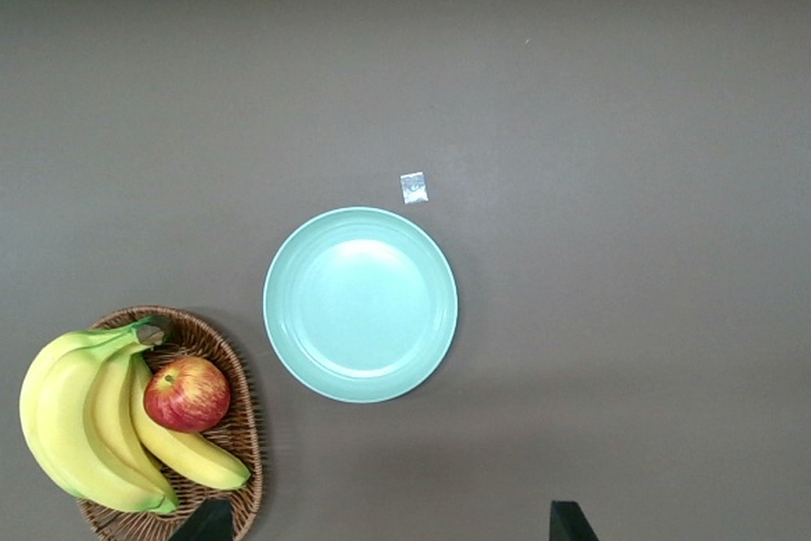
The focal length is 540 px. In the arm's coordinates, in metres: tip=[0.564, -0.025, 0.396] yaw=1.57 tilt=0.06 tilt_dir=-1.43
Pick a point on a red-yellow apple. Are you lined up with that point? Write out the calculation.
Red-yellow apple: at (187, 398)
Going straight down, the gripper lands at: (438, 333)
Gap right in the image ≈ -0.240 m
Gap up in the image ≈ -0.052 m
Image right, in the arm's axes = (cos(yaw), sin(yaw)) = (cos(1.57), sin(1.57)) = (0.001, 1.000)
Image up, in the arm's axes = (-sin(yaw), cos(yaw)) = (-1.000, 0.001)
Move = gap right * image right + gap up * image up = -0.240 * (0.001, 1.000) + (-0.052) * (-1.000, 0.001) = (0.052, -0.240) m
Target = tip + move = (0.564, -0.025) + (0.052, -0.240) = (0.616, -0.265) m
Distance to move = sqrt(0.052^2 + (-0.240)^2) = 0.246 m
Lined up (within 0.02 m)? 0.246 >= 0.02, so no
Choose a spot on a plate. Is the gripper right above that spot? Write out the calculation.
Plate: at (359, 294)
Going straight down, the gripper lands at: (438, 333)
Gap right in the image ≈ -0.082 m
Gap up in the image ≈ 0.040 m
Image right, in the arm's axes = (cos(yaw), sin(yaw)) = (cos(1.57), sin(1.57)) = (0.001, 1.000)
Image up, in the arm's axes = (-sin(yaw), cos(yaw)) = (-1.000, 0.001)
Move = gap right * image right + gap up * image up = -0.082 * (0.001, 1.000) + 0.040 * (-1.000, 0.001) = (-0.040, -0.082) m
Target = tip + move = (0.564, -0.025) + (-0.040, -0.082) = (0.524, -0.107) m
Distance to move = sqrt((-0.040)^2 + (-0.082)^2) = 0.091 m
Lined up (within 0.02 m)? 0.091 >= 0.02, so no
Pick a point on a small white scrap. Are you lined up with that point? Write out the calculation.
Small white scrap: at (412, 183)
Going straight down, the gripper lands at: (438, 333)
Gap right in the image ≈ -0.025 m
Gap up in the image ≈ 0.153 m
Image right, in the arm's axes = (cos(yaw), sin(yaw)) = (cos(1.57), sin(1.57)) = (0.001, 1.000)
Image up, in the arm's axes = (-sin(yaw), cos(yaw)) = (-1.000, 0.001)
Move = gap right * image right + gap up * image up = -0.025 * (0.001, 1.000) + 0.153 * (-1.000, 0.001) = (-0.153, -0.025) m
Target = tip + move = (0.564, -0.025) + (-0.153, -0.025) = (0.411, -0.050) m
Distance to move = sqrt((-0.153)^2 + (-0.025)^2) = 0.155 m
Lined up (within 0.02 m)? 0.155 >= 0.02, so no
